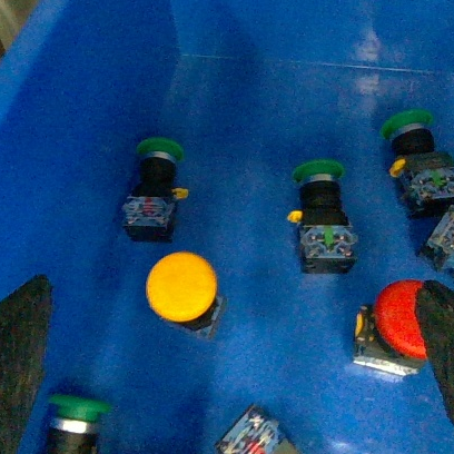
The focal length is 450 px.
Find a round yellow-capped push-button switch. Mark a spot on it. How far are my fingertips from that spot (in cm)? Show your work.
Where the fingertips would meet: pixel (228, 285), depth ≈ 10.2 cm
Round yellow-capped push-button switch: pixel (180, 288), depth ≈ 24.1 cm
Forward = object depth - fingertip depth = 24.1 - 10.2 = 13.9 cm
Right of the fingertips ≈ -1.4 cm
Down from the fingertips ≈ 3.1 cm
Distance = √(forward² + right² + down²) = √(13.9² + (-1.4)² + 3.1²) = 14.3 cm
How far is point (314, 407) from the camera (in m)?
0.260
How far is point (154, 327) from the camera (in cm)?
29.6
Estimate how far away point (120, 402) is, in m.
0.271
